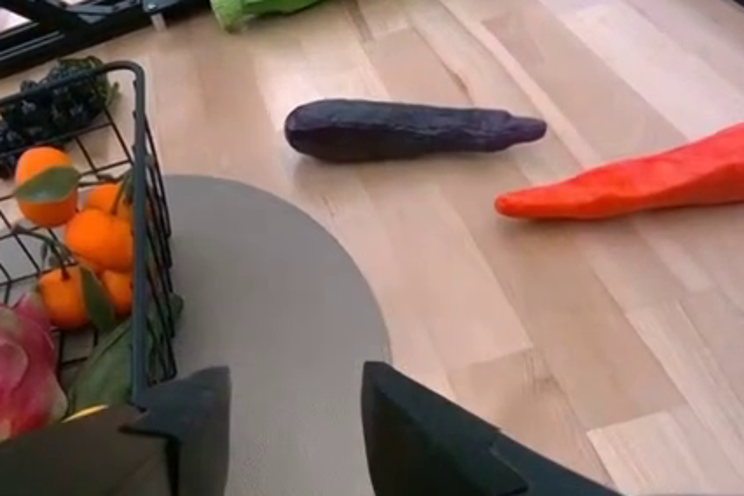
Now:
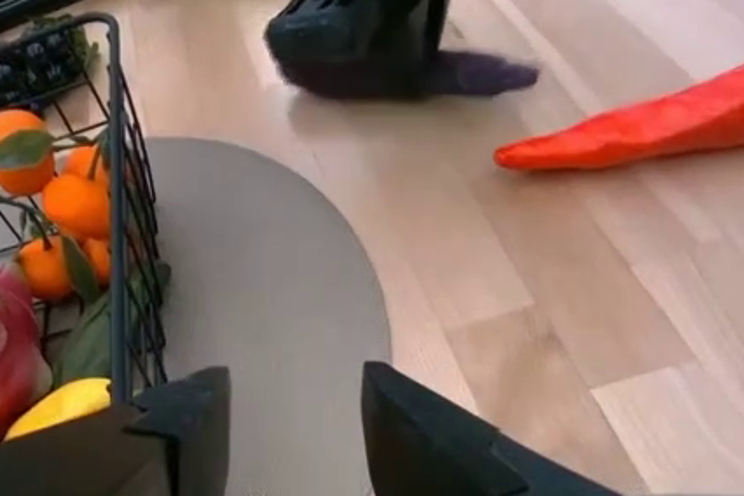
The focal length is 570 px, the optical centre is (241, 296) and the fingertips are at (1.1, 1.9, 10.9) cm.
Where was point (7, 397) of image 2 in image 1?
[25, 421]
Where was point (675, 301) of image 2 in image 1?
[666, 347]
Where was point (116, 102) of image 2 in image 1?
[140, 146]
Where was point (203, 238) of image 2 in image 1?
[216, 272]
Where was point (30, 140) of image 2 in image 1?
[59, 177]
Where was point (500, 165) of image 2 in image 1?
[501, 212]
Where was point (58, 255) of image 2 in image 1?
[76, 285]
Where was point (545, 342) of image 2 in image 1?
[544, 384]
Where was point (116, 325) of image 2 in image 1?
[137, 357]
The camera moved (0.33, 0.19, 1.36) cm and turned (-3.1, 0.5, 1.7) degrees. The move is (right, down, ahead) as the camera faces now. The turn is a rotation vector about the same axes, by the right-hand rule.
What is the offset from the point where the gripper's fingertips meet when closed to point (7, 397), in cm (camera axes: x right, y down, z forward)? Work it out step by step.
Same point in image 1: (25, 421)
Lens distortion: small
With the camera's turn undone = (25, 421) rotated by (3.1, -0.5, -1.7) degrees = (25, 396)
Shift in x = 25 - 7 = 18 px
Pixels from centre = 25 - 241 = -216 px
Depth = (focal length * move right - pixels from centre * move ahead) / shift = (570 * 0.33 - (-216) * 1.36) / 18 = (188.1 - (-293.76)) / 18 = 481.86 / 18 = 26.8 cm
Right of the camera = (x - centre x) * depth / focal length = (7 - 241) * 26.8 / 570 = -11.0 cm
Down from the camera = (y - centre y) * depth / focal length = (397 - 296) * 26.8 / 570 = 4.7 cm
Offset = (right, down, depth) - fingertips = (-11.0, 4.7, 26.8) - (1.1, 1.9, 10.9) = (-12.1, 2.8, 15.9) cm
Between the fingers? no
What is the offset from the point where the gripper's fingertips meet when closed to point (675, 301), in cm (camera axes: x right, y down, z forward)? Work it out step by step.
Same point in image 1: (666, 347)
Lens distortion: small, but there's too little parallax to triangulate reliably
Depth by eye: about 26.0 cm
Right of the camera: about 20.1 cm
Down from the camera: about 0.2 cm
Offset = (right, down, depth) - fingertips = (20.1, 0.2, 26.0) - (1.1, 1.9, 10.9) = (19.0, -1.7, 15.1) cm
Between the fingers? no
